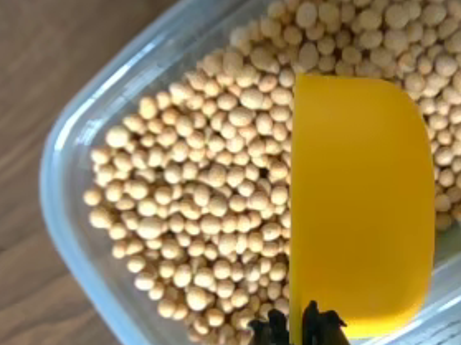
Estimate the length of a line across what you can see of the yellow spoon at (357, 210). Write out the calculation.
Physical span ≈ 2.9 cm
Edge pixels: (290, 210), (433, 212)
Span in the image = √((433 - 290)² + (212 - 210)²) = 143 px
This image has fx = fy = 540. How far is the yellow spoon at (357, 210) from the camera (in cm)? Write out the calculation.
Depth = focal length × physical span / span in the image = 540 × 2.9 / 143 = 11.0 cm
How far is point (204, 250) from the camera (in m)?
0.189
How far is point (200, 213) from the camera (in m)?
0.188
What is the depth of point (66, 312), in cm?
26.3
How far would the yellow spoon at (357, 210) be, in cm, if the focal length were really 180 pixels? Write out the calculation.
Depth = focal length × physical span / span in the image = 180 × 2.9 / 143 = 3.7 cm
